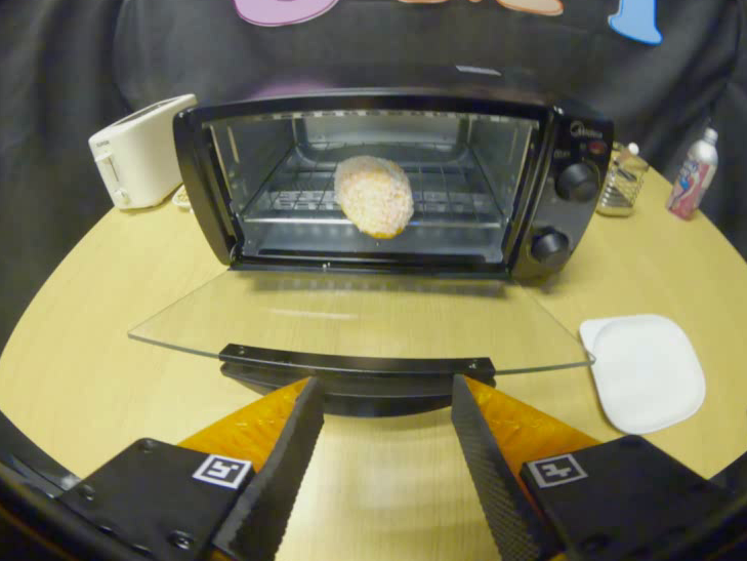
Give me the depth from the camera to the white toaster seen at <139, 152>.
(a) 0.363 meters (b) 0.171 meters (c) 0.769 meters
(a)

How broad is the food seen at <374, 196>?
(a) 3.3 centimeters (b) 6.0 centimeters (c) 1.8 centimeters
(b)

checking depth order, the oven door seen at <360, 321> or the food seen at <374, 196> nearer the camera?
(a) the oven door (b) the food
(b)

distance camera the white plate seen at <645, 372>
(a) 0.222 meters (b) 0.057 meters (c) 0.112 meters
(a)

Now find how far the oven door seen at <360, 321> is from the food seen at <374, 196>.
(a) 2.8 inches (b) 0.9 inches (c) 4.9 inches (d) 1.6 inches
(c)

